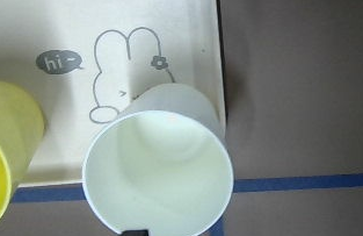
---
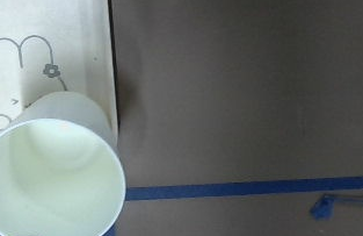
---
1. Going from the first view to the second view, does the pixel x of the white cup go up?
no
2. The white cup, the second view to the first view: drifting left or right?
right
